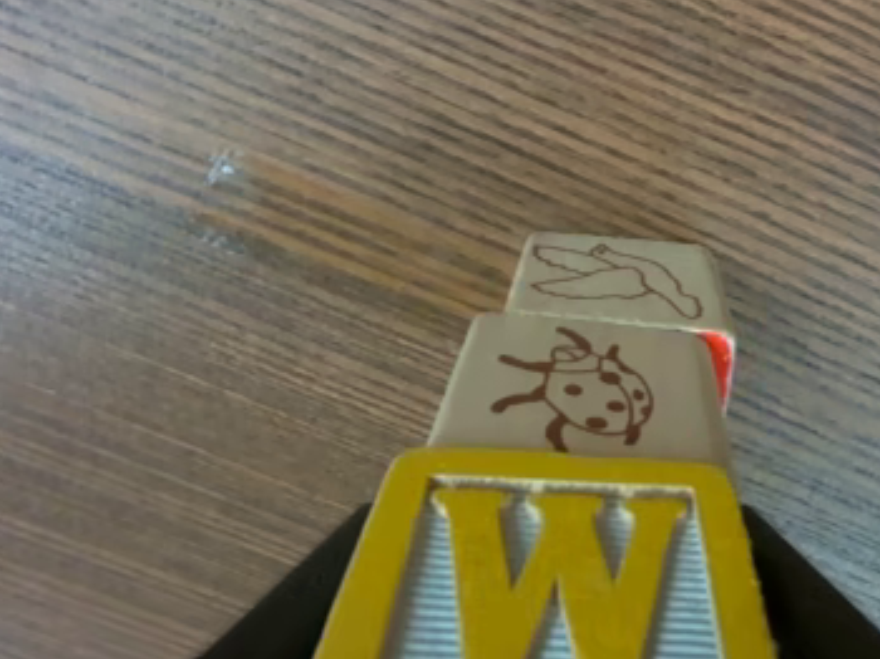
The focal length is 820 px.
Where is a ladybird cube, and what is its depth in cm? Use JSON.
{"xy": [574, 386], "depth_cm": 8.7}
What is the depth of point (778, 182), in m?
0.125
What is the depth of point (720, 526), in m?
0.069
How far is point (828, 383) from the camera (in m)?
0.137
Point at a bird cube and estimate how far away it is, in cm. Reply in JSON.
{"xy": [607, 280], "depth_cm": 11.3}
